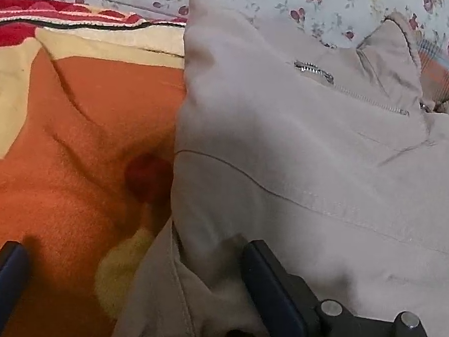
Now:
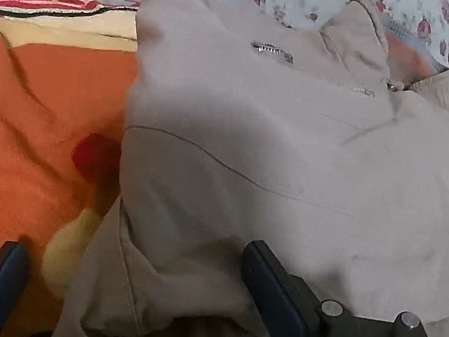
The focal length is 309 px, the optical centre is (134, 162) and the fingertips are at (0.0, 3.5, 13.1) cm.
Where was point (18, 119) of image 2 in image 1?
[67, 134]
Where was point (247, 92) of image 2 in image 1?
[291, 112]
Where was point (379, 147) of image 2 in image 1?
[414, 168]
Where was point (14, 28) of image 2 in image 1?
[56, 39]
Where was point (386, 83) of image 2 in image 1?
[419, 103]
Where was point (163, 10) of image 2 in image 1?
[211, 29]
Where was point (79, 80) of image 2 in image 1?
[126, 96]
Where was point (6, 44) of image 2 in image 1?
[49, 56]
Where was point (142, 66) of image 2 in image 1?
[190, 84]
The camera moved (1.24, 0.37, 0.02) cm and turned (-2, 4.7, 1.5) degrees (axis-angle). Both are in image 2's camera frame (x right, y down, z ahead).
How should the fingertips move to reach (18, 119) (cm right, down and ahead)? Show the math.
Match in image 1: (67, 134)
Lens distortion: too large to triangulate
Depth by eye ≈ 14.5 cm
Right of the camera ≈ -5.8 cm
Down from the camera ≈ -2.1 cm
Offset = (right, down, depth) - fingertips = (-5.8, -2.1, 14.5) - (0.0, 3.5, 13.1) = (-5.8, -5.6, 1.4) cm
If I closed now, would that point be between the fingertips? no
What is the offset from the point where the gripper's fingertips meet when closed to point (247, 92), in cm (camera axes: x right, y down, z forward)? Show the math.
Match in image 1: (291, 112)
Lens distortion: too large to triangulate
Depth by eye ≈ 14.1 cm
Right of the camera ≈ 5.5 cm
Down from the camera ≈ -3.4 cm
Offset = (right, down, depth) - fingertips = (5.5, -3.4, 14.1) - (0.0, 3.5, 13.1) = (5.5, -6.9, 1.0) cm
If I closed now, would that point be between the fingertips? no
